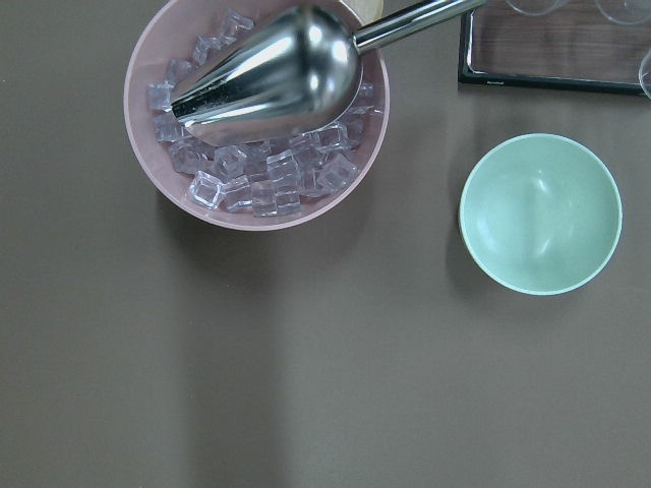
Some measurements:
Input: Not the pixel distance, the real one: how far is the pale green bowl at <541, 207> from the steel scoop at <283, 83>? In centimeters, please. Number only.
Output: 26.4
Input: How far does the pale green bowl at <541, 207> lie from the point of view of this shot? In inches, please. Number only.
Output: 17.2
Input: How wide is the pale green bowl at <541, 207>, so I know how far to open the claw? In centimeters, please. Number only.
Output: 13.5
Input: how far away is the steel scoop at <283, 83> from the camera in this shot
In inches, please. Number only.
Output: 13.4
